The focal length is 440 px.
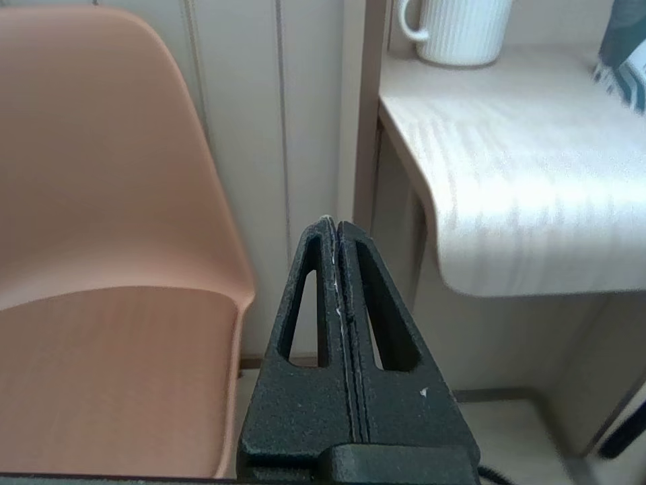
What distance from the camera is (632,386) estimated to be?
64.2cm

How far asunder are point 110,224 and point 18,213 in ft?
0.35

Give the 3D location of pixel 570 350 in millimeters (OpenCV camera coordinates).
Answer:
(416, 183, 759)

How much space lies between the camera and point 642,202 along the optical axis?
290mm

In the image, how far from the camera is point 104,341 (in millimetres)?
535

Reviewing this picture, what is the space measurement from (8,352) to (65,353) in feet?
0.25

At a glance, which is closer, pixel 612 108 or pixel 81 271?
pixel 612 108

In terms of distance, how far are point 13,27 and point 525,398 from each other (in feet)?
3.36

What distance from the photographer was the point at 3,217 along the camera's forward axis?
20.27 inches

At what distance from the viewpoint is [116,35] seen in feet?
1.47

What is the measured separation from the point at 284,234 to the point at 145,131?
0.853ft

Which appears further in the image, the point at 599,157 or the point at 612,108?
the point at 612,108

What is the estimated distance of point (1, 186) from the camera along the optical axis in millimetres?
495

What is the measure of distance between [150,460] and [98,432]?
69 millimetres

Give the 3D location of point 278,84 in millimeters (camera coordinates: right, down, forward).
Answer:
(-54, -189, 529)

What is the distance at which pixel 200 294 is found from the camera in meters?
0.60

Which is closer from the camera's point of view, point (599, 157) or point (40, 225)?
point (599, 157)

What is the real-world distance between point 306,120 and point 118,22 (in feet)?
0.77

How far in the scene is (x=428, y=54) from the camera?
0.50 m

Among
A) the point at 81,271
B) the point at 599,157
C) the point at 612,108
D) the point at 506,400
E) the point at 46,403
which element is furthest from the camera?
the point at 506,400

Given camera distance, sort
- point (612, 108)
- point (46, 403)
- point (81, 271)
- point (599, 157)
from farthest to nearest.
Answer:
point (81, 271), point (46, 403), point (612, 108), point (599, 157)

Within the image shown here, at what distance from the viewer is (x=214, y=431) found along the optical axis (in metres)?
0.46

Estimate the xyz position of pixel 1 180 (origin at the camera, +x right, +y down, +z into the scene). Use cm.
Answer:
(-37.7, -7.2, 49.1)
